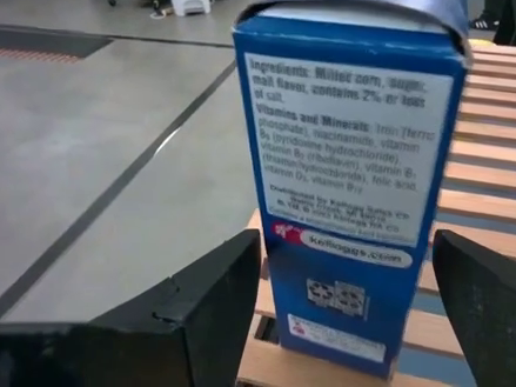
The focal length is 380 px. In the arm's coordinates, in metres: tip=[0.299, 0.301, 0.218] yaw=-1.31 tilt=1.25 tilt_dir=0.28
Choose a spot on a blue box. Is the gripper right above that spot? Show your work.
Blue box: pixel (353, 49)
Spot straight below the gripper: (348, 245)
Offset right in the image: about 0.000 m
Offset up in the image: about -0.008 m (measured in the arm's xy plane; from this camera angle, the point appears above the landing spot)
Image right, in the arm's axes = (cos(yaw), sin(yaw)) = (cos(-1.31), sin(-1.31)) = (0.258, -0.966)
Image up, in the arm's axes = (-sin(yaw), cos(yaw)) = (0.966, 0.258)
Move = offset right * image right + offset up * image up = 0.000 * (0.258, -0.966) + (-0.008) * (0.966, 0.258) = (-0.008, -0.002) m
New position = tip + move = (0.299, 0.301) + (-0.008, -0.002) = (0.291, 0.299) m
Distance to move = sqrt((-0.008)^2 + (-0.002)^2) = 0.008 m
Lined up (within 0.02 m)? 0.008 < 0.02, so yes
